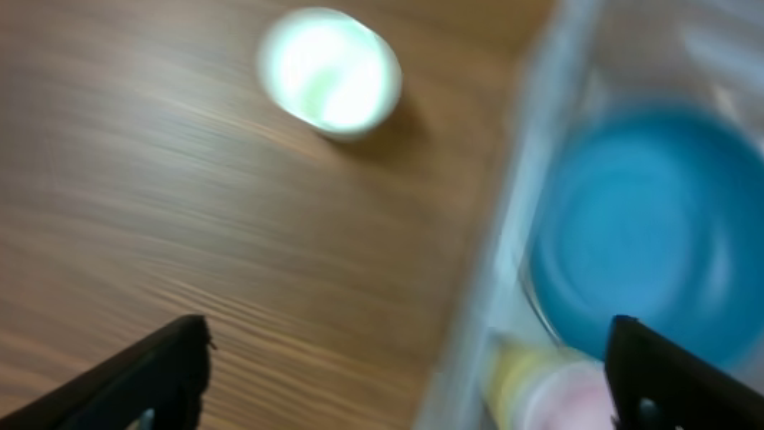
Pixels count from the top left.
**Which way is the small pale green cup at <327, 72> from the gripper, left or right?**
The small pale green cup at <327, 72>? left.

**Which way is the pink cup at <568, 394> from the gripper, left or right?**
The pink cup at <568, 394>? right.

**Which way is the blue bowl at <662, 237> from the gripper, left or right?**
The blue bowl at <662, 237>? right.

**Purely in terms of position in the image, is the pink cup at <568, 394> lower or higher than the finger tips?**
In the image, the pink cup at <568, 394> appears lower than the finger tips.

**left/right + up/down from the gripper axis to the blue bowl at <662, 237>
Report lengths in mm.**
Go 203 mm to the right and 139 mm down.

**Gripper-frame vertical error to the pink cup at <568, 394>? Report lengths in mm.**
The up/down move of the end effector in its own frame that lines it up with the pink cup at <568, 394> is 139 mm down.

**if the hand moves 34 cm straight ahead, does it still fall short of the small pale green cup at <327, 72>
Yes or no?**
no

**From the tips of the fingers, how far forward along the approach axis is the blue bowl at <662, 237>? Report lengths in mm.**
Estimated 244 mm.

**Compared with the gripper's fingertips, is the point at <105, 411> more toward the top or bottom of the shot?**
The point at <105, 411> is closer to the bottom edge than the gripper's fingertips.

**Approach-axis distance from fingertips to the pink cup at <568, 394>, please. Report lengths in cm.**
About 9.6 cm along the axis.

